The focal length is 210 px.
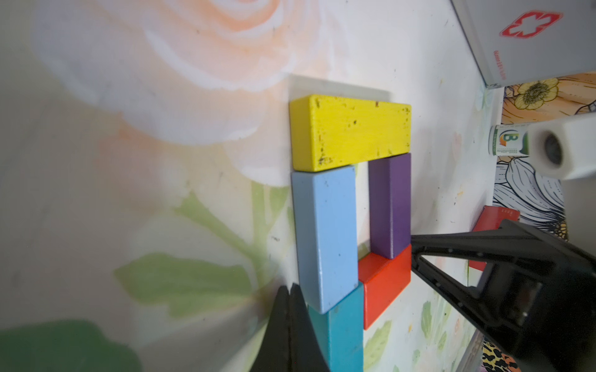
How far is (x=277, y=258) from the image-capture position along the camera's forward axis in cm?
9.5

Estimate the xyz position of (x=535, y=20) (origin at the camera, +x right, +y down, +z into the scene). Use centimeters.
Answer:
(23.7, -14.5, 20.2)

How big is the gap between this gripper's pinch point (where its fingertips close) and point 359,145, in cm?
7.5

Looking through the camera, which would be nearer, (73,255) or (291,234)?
(73,255)

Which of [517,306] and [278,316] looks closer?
[278,316]

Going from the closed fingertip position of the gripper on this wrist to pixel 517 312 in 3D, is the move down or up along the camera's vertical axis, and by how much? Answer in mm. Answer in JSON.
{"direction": "down", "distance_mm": 28}

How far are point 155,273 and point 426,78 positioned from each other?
0.223 meters

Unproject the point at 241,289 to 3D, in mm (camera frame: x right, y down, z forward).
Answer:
(-20, 41, 85)

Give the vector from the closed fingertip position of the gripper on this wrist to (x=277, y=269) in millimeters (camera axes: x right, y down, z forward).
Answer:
(-7, -12, 0)

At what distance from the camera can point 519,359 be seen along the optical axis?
0.128 meters

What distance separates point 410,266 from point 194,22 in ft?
0.596

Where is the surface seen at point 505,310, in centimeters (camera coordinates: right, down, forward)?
(14.0, 7.9, 13.6)

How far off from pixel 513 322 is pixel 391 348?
0.295 feet

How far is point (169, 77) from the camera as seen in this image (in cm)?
6.4

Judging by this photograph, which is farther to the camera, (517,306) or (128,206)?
(517,306)

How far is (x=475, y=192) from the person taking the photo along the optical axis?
33.1 centimetres

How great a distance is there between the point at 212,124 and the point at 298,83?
0.143ft

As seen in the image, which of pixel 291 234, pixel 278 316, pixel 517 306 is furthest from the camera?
pixel 517 306

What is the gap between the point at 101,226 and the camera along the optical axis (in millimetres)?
57

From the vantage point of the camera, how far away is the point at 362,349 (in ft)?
0.394

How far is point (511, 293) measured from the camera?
0.135m

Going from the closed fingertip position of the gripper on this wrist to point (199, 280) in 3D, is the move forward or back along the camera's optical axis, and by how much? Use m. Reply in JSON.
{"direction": "back", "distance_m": 0.021}

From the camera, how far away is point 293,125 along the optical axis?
90 millimetres

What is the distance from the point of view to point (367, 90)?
0.127 meters

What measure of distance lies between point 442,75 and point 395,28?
9.9cm

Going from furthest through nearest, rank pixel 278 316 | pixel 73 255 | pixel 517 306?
pixel 517 306 → pixel 278 316 → pixel 73 255
